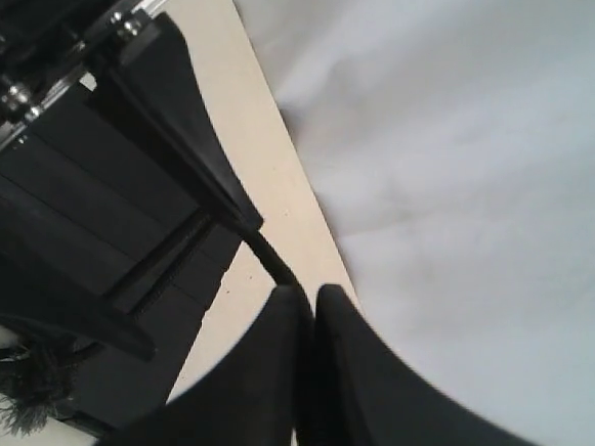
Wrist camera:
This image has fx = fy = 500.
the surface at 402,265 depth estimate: 0.585 m
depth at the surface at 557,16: 0.389 m
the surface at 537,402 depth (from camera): 0.537 m
